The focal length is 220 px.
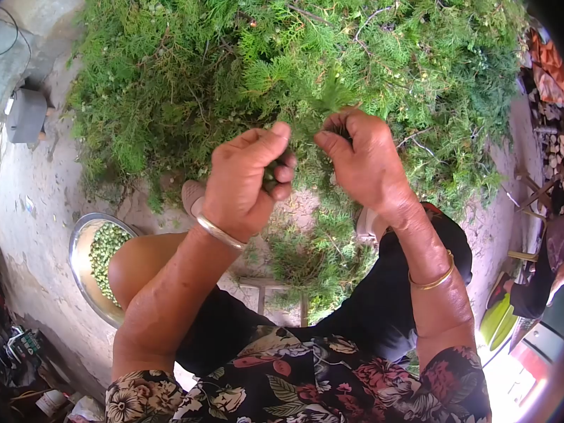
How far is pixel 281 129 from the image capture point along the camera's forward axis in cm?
18.7

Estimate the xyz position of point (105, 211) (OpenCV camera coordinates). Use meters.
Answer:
(-0.686, 0.006, 0.643)

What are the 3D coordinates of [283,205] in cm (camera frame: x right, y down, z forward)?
(0.4, -1.7, 65.8)

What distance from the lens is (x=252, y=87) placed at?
1.294ft

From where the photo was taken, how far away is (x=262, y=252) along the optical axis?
2.239 feet

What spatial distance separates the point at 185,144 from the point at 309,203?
423 millimetres

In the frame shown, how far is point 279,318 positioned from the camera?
27.94 inches

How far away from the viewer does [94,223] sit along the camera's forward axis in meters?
0.547

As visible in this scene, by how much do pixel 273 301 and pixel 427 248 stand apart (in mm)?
607

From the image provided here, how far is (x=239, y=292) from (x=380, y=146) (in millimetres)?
662

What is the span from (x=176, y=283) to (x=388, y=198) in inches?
8.25

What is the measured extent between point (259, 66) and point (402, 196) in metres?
0.356

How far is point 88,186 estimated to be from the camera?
61.8 centimetres

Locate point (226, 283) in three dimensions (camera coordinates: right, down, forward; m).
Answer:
(-0.187, 0.248, 0.696)

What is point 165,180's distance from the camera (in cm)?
63.4

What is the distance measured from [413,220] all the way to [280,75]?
37.4cm

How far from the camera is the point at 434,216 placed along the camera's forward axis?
0.966ft

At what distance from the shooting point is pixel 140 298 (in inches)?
7.40

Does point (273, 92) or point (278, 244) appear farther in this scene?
point (278, 244)
